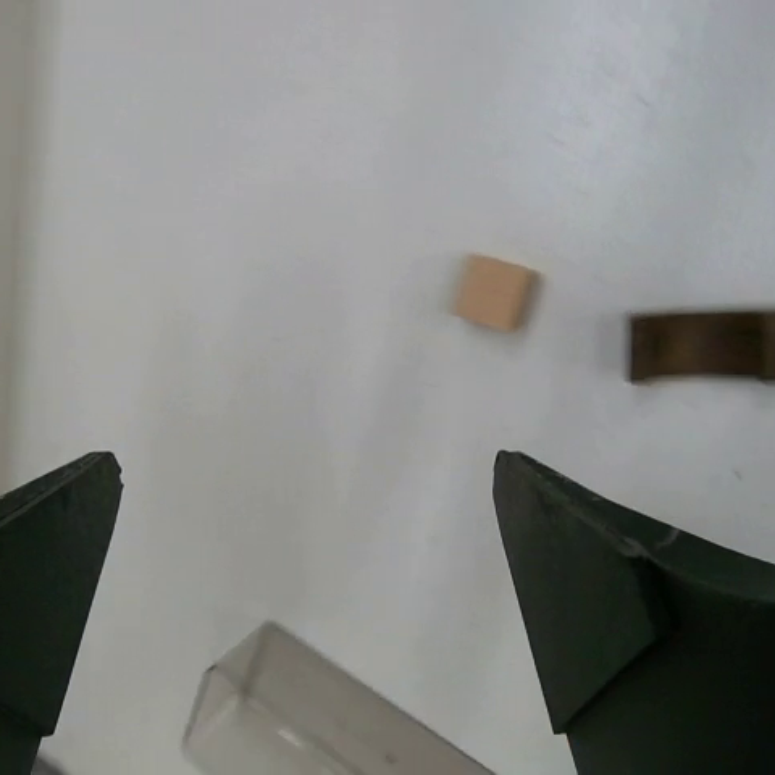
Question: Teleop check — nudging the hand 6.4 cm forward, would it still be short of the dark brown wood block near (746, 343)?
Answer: yes

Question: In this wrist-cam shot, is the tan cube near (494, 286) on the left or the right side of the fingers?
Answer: right

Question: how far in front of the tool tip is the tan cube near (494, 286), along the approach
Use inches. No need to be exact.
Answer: 6

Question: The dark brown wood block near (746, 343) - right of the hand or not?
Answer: yes

